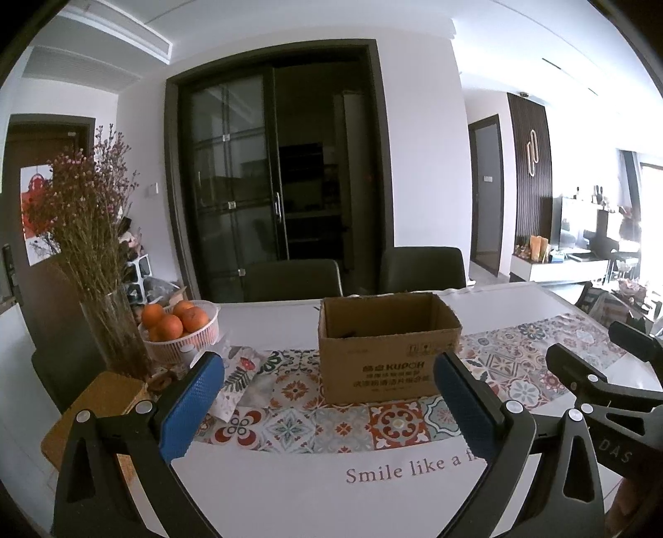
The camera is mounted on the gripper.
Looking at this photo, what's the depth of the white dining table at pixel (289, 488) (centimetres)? The depth is 26.7 centimetres.
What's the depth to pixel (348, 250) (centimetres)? Looks like 192.5 centimetres.
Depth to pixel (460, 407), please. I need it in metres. Its depth is about 0.079 metres.
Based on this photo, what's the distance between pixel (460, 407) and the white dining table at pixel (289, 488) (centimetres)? The distance is about 32.5 centimetres.
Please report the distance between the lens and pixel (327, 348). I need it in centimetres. Looks like 37.8 centimetres.
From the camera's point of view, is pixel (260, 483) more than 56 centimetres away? No
